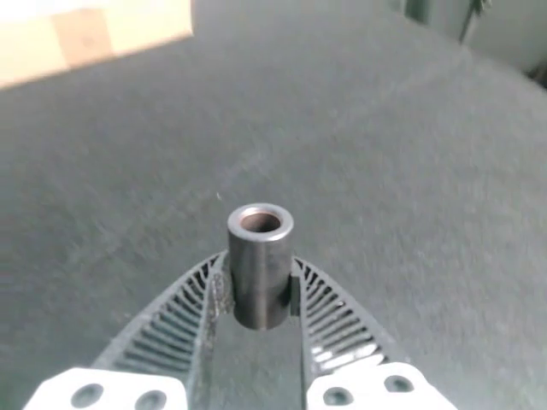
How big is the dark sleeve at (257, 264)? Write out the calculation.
True size ≈ 4.2 cm
Edge pixels: (254, 329), (261, 203)
Apparent size = sqrt((261 - 254)^2 + (329 - 203)^2) = 126 px
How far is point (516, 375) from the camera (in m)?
0.204
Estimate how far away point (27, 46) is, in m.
0.309
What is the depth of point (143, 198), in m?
0.262
